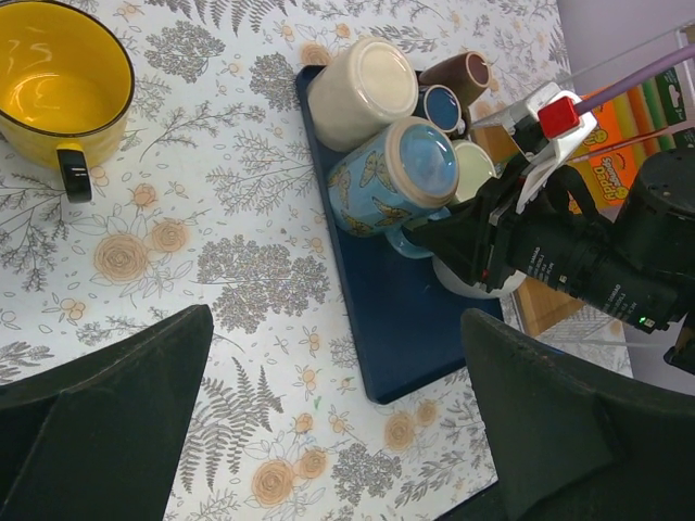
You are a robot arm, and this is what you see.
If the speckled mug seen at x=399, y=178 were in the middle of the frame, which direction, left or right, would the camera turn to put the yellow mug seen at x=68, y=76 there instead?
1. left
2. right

1.

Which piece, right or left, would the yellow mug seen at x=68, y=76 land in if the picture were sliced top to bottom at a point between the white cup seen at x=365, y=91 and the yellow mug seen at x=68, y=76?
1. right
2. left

2.

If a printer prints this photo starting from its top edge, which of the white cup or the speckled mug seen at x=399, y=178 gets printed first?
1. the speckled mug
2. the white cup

2.

